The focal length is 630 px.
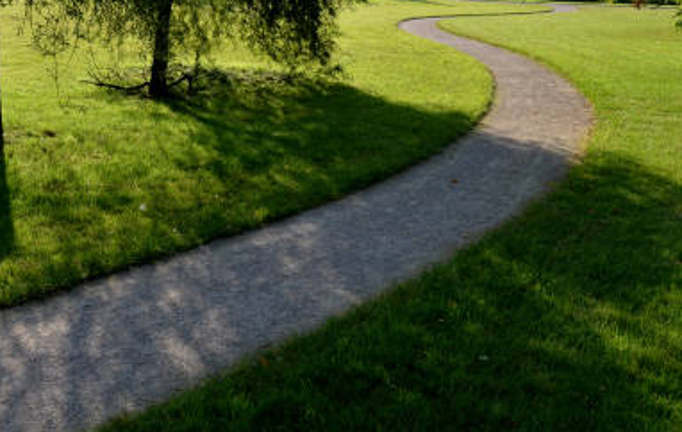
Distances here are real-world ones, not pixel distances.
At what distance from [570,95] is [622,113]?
2.14 meters

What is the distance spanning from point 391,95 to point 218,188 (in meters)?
6.99

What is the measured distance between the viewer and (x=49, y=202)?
7.38m

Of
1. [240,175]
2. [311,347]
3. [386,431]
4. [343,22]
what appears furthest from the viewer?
[343,22]

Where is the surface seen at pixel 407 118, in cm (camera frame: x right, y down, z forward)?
(126, -182, 1168)

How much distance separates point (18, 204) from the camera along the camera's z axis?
23.9ft

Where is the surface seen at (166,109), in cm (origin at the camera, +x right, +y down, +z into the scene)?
(-319, -197, 1187)

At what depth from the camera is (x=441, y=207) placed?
7445 millimetres

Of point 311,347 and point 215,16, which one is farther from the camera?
point 215,16

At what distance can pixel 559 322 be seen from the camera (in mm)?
4718

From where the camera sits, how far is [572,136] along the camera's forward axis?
10785mm

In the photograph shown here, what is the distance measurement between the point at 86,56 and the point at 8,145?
939cm

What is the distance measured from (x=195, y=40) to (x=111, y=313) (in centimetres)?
822

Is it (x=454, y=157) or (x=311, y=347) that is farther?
(x=454, y=157)

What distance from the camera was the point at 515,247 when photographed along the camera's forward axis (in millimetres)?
6103

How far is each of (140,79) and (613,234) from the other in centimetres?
1145

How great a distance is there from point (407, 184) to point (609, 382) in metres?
4.60

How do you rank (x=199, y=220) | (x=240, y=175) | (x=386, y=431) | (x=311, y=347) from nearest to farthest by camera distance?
(x=386, y=431), (x=311, y=347), (x=199, y=220), (x=240, y=175)

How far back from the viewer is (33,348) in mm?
4663

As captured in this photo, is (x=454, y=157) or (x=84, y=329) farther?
(x=454, y=157)

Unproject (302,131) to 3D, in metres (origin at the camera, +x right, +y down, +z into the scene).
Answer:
(-0.63, -1.44, 10.69)

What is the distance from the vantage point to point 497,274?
5.53m

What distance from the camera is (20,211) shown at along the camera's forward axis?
7095 mm
